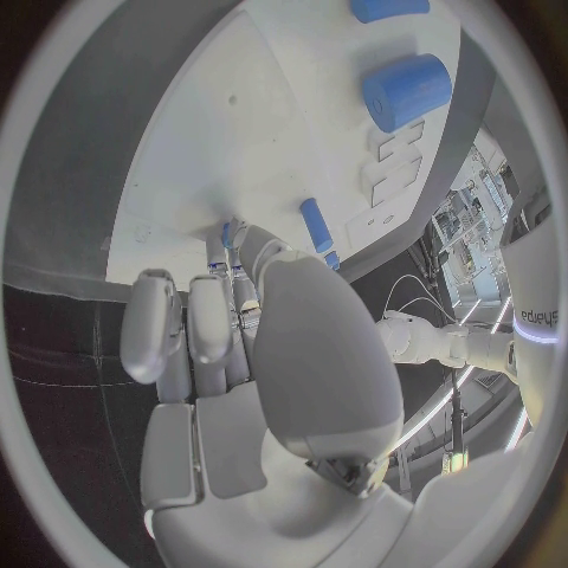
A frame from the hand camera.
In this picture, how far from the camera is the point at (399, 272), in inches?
The point at (399, 272) sits about 25.1 inches away.
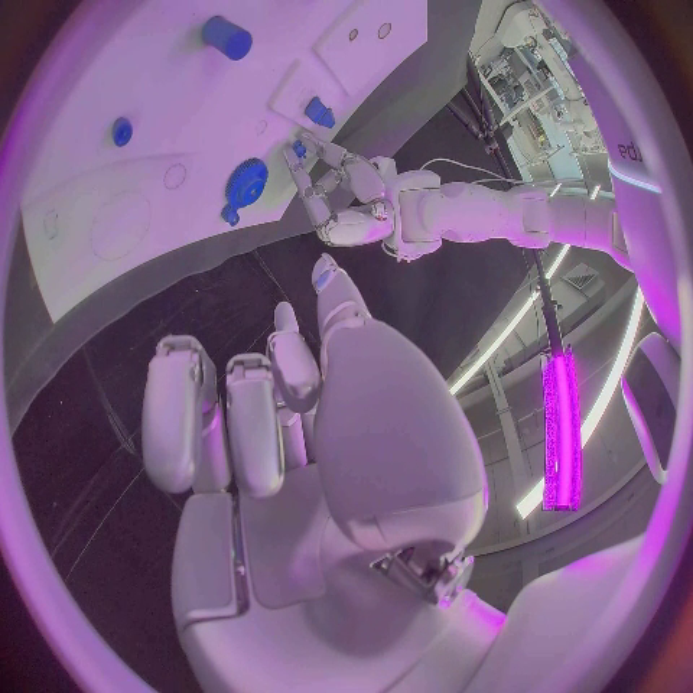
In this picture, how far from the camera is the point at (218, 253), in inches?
The point at (218, 253) sits about 11.2 inches away.
